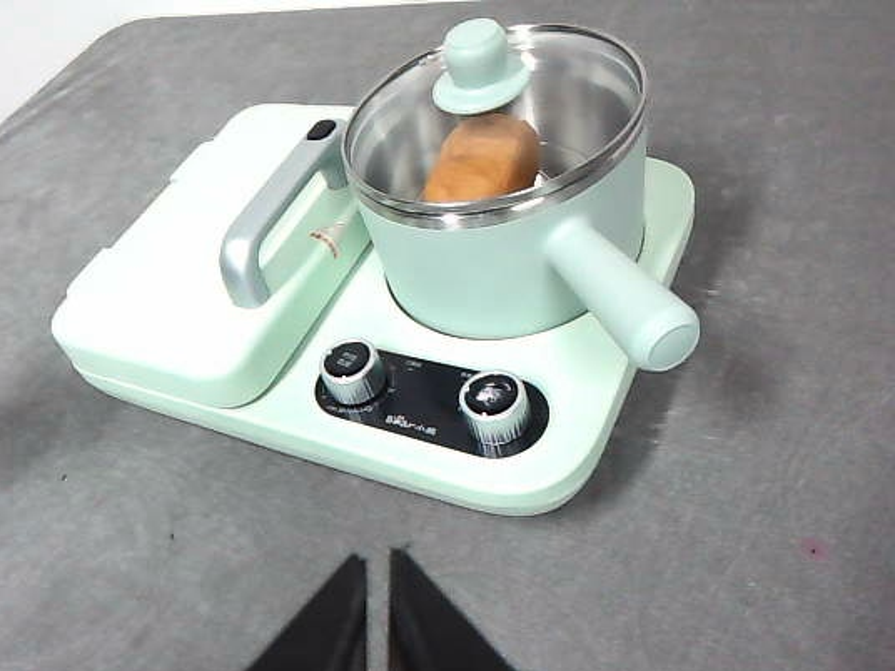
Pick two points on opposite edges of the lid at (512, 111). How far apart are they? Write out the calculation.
Actual span ≈ 15.1 cm
Edges: (348, 169), (641, 66)
Apparent span = √((641 - 348)² + (169 - 66)²) = 311 px
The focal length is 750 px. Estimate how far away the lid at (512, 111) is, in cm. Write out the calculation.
Depth = focal length · actual span / apparent span = 750 · 15.1 / 311 = 36.4 cm
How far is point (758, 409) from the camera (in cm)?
40.5
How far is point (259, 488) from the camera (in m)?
0.46
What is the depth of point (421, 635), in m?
0.09
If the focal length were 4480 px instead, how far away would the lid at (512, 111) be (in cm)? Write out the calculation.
Depth = focal length · actual span / apparent span = 4480 · 15.1 / 311 = 217.5 cm
